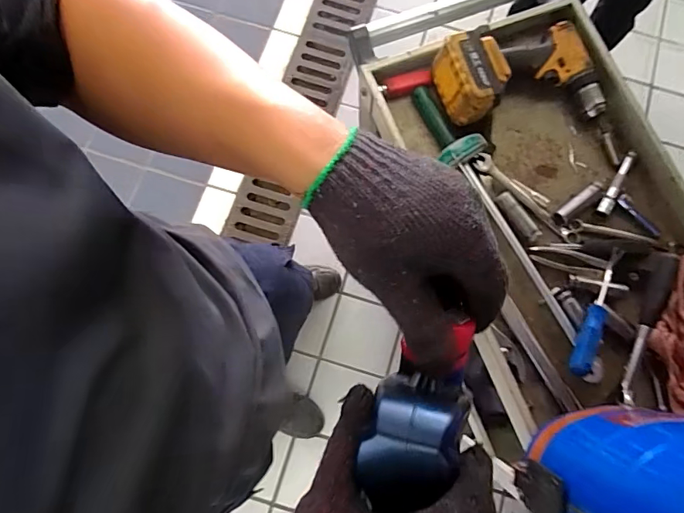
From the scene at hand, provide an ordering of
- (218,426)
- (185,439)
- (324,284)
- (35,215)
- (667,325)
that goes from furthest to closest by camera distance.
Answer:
(324,284) → (667,325) → (218,426) → (185,439) → (35,215)

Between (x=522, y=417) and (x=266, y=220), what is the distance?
1.083m

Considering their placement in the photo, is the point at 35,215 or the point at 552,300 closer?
the point at 35,215

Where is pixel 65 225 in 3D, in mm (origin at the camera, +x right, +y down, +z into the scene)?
(-137, -15, 241)

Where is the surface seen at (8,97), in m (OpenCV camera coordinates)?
(-0.151, -0.072, 0.221)

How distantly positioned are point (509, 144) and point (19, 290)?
0.648 m

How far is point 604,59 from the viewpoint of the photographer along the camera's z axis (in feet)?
2.207

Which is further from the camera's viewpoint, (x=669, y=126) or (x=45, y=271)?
(x=669, y=126)

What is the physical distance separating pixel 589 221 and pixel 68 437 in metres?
0.667

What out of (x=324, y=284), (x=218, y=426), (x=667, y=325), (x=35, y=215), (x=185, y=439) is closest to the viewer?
(x=35, y=215)

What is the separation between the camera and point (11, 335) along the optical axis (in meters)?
0.213

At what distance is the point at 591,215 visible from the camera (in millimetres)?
649

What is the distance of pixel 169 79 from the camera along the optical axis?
0.306m

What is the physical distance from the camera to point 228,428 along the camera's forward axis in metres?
0.382

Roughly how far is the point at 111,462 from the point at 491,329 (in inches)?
18.92

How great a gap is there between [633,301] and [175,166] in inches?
52.55

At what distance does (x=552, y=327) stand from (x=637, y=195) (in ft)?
0.840

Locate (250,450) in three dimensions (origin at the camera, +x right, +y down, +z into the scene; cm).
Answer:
(-8.6, 18.6, 44.5)

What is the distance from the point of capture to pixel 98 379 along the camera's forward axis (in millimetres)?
258

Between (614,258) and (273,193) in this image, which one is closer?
(614,258)

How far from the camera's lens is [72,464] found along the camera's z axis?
0.240 m

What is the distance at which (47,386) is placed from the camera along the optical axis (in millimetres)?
226

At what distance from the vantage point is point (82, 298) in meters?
0.248
